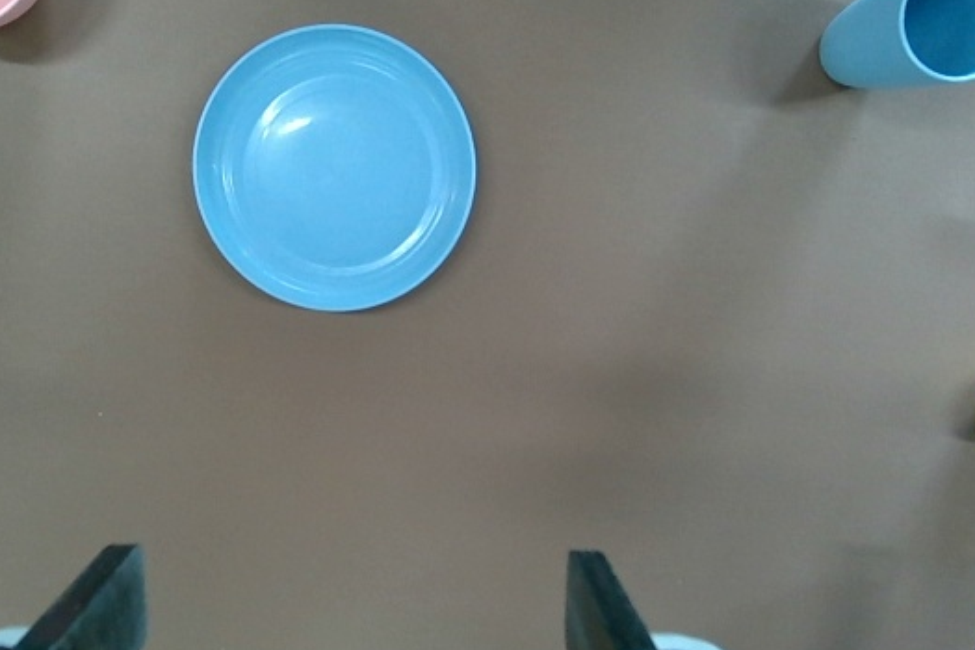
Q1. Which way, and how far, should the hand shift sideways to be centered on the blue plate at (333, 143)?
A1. 41 mm to the left.

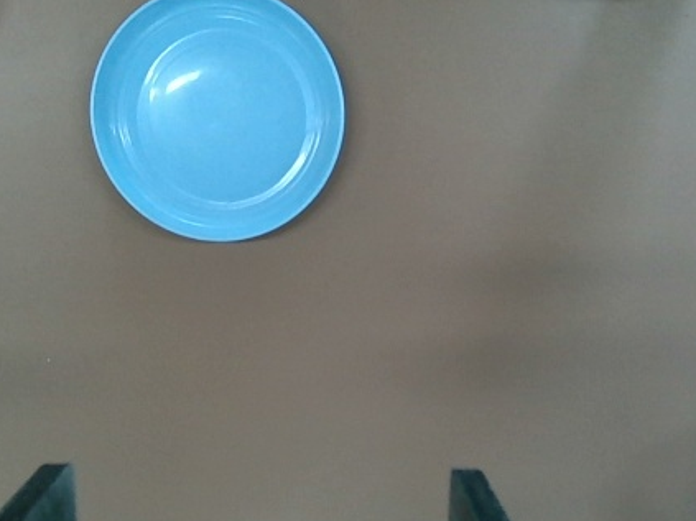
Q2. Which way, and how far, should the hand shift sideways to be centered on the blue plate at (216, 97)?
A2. 61 mm to the left.

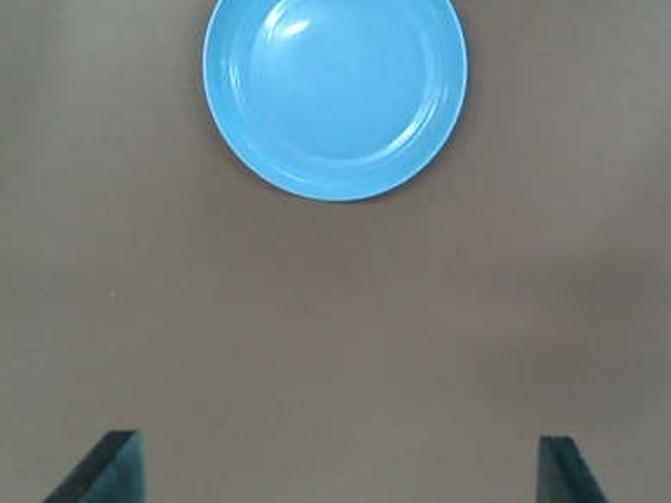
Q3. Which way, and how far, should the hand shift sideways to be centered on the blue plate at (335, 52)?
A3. 29 mm to the left.

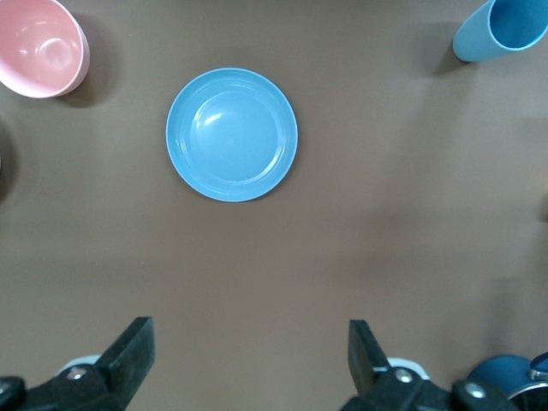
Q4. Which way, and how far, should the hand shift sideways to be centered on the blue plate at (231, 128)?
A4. 55 mm to the left.

